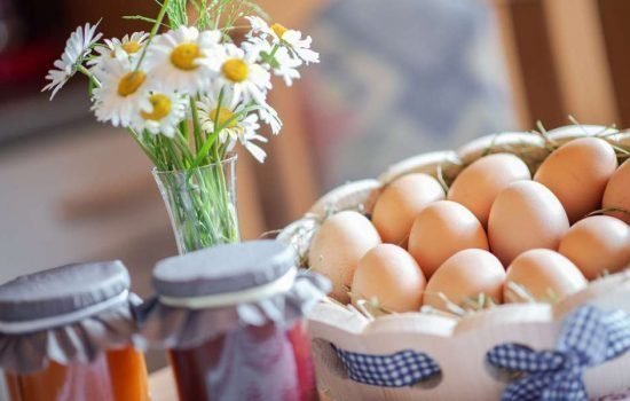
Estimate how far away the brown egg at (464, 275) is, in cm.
81.2
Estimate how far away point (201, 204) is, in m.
0.837
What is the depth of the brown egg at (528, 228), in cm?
85.8
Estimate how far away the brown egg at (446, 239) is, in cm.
87.1
